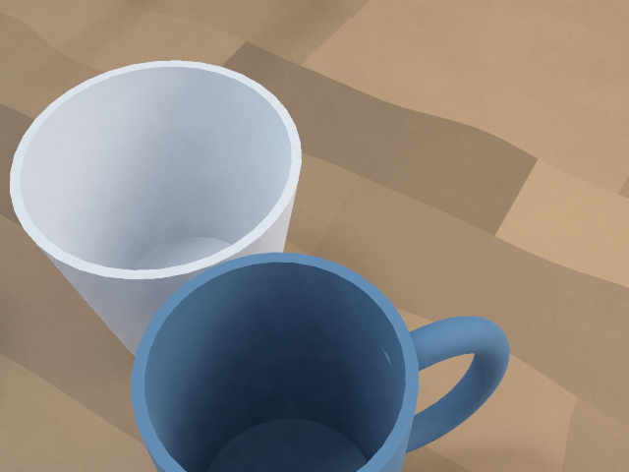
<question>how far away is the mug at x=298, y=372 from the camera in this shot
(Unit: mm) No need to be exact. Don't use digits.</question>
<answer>two hundred forty-seven millimetres</answer>
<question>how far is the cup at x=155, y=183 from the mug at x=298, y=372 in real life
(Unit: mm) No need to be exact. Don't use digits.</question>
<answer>ninety-eight millimetres</answer>
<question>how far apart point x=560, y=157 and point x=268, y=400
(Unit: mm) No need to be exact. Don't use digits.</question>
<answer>one hundred seventy-seven millimetres</answer>
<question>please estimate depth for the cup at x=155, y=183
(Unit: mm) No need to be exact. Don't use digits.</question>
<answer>three hundred millimetres</answer>
